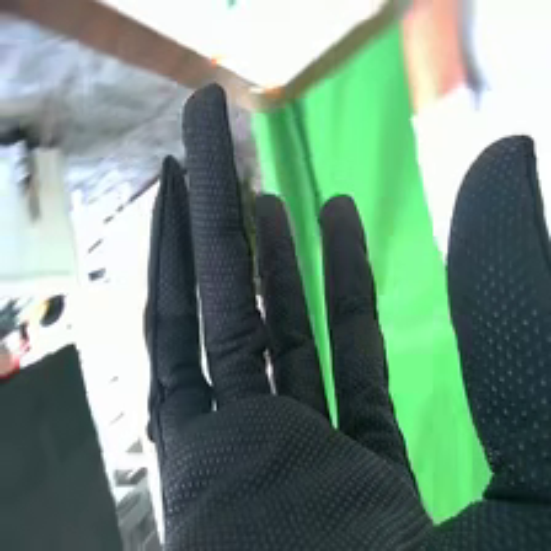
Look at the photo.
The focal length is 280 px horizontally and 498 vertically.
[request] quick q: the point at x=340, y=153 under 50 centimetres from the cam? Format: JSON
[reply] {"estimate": false}
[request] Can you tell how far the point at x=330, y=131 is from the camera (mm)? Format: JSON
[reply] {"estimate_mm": 1248}
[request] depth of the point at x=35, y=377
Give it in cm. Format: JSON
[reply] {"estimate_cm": 70.8}
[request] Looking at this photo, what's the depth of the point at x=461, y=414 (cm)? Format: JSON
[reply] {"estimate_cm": 114.3}
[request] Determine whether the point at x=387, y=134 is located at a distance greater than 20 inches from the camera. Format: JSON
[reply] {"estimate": true}
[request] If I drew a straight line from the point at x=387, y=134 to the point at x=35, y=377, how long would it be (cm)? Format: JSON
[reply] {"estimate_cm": 125.3}
